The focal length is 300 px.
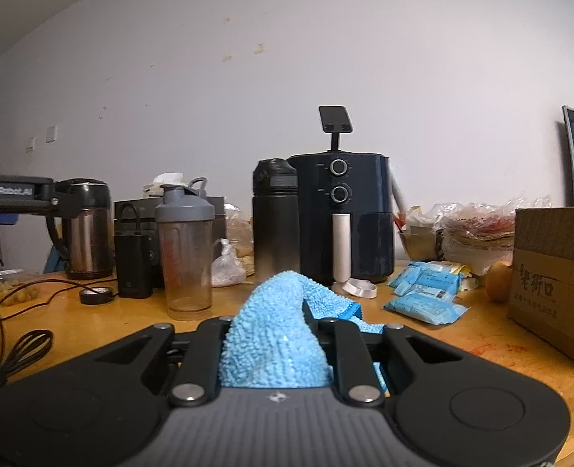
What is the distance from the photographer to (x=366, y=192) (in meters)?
0.632

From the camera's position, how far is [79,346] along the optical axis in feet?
0.994

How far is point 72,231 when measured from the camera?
65.4cm

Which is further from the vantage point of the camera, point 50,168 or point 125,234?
point 50,168

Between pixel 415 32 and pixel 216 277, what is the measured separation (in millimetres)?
1222

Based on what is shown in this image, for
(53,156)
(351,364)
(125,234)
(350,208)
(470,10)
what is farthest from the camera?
(53,156)

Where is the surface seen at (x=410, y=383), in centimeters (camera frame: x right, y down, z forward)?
(3.0, 3.6, 6.2)

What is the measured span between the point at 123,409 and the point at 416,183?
1.136 metres

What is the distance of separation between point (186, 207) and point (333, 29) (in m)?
1.058

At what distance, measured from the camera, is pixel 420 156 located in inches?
40.32

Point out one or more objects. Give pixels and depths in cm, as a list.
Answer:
- blue cloth [277, 336]: 8.5 cm

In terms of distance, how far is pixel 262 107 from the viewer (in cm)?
108.2

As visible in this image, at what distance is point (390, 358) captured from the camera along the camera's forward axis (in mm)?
82

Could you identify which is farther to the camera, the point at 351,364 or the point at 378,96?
the point at 378,96

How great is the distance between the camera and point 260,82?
1075 mm

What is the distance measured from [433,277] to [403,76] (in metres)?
0.872

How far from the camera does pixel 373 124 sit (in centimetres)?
103.8

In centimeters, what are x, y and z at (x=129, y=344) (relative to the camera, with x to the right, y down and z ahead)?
(-4.6, 3.3, 7.5)
